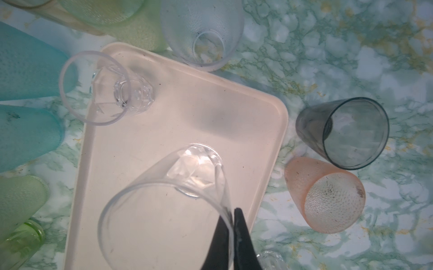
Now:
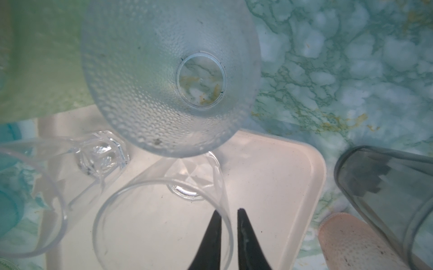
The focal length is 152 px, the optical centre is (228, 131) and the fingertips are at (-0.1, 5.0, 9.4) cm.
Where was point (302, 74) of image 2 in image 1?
[275, 52]
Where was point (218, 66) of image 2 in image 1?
[221, 40]
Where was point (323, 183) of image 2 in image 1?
[286, 128]
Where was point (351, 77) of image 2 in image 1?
[306, 57]
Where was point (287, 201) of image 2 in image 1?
[262, 143]
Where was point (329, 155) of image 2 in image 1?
[292, 111]
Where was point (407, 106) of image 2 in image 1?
[342, 81]
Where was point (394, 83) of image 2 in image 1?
[333, 65]
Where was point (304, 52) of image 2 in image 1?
[276, 38]
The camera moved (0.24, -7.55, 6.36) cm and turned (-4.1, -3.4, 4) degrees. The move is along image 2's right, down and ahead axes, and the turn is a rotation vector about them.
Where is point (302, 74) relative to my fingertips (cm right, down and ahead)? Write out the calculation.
Match in image 1: (275, 52)
Lens distortion: small, but non-square pixels can throw off triangulation
Depth ≈ 14.0 cm
Right of the camera ≈ 6.8 cm
Down from the camera ≈ -4.9 cm
From the fingertips = (right, down, depth) - fingertips = (6.8, -4.9, 14.0) - (-0.1, 5.0, 9.4) = (6.9, -9.9, 4.6) cm
Between the fingers? no
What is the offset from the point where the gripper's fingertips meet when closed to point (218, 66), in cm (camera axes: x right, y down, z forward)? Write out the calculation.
Match in image 1: (221, 40)
Lens distortion: small, but non-square pixels can throw off triangulation
Depth ≈ 13.6 cm
Right of the camera ≈ -0.9 cm
Down from the camera ≈ -5.5 cm
From the fingertips = (right, down, depth) - fingertips = (-0.9, -5.5, 13.6) - (-0.1, 5.0, 9.4) = (-0.8, -10.5, 4.2) cm
Between the fingers? no
